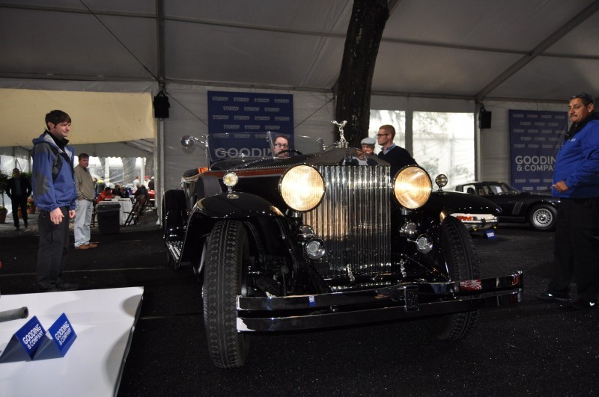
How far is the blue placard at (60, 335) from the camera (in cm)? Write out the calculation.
Edge pixels: (64, 313), (61, 357)
Real span ≈ 22.5 cm
Span in the image = sqrt((64 - 61)^2 + (357 - 313)^2) = 44 px
Focal length ≈ 380 px
Depth = focal length * real span / span in the image = 380 * 22.5 / 44 = 194.3 cm
